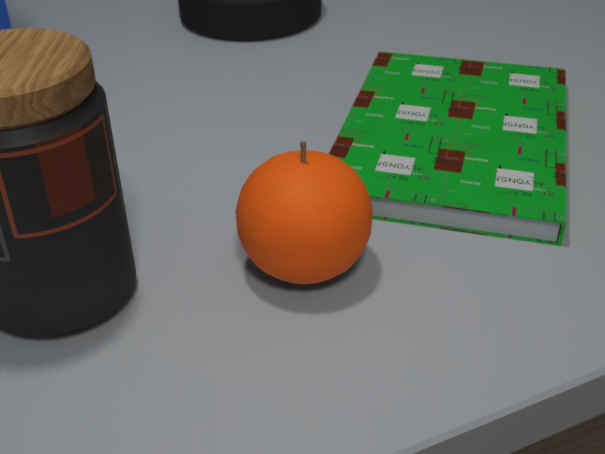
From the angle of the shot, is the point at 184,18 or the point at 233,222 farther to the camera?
the point at 184,18

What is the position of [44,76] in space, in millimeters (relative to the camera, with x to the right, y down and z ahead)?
(-92, -53, 276)

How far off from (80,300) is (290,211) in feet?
0.31

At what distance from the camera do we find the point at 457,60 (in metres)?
0.53

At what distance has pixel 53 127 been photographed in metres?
0.28

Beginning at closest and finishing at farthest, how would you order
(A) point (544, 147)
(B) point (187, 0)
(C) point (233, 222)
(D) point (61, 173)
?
1. (D) point (61, 173)
2. (C) point (233, 222)
3. (A) point (544, 147)
4. (B) point (187, 0)

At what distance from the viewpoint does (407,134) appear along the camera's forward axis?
44.8 centimetres

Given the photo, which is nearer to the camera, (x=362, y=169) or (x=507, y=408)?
(x=507, y=408)

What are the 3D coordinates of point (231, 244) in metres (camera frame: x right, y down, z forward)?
(-0.036, 0.008, 0.387)

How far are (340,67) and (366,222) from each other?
0.809 feet

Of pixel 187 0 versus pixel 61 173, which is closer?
pixel 61 173

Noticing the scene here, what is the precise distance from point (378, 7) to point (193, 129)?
0.25 metres

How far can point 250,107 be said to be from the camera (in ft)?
1.68

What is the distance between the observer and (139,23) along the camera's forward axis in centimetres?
63.6

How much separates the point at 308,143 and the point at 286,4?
170 mm

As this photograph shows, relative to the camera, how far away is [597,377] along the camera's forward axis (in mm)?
314

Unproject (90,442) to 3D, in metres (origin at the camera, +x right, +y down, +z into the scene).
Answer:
(-0.078, 0.080, 0.288)

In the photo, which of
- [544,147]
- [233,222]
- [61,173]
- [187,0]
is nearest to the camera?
[61,173]

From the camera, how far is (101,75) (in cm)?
55.4

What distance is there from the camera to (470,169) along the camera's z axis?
1.361ft

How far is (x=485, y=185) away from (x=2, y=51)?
0.783ft

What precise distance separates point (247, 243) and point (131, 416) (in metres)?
0.09

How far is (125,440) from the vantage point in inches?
11.35
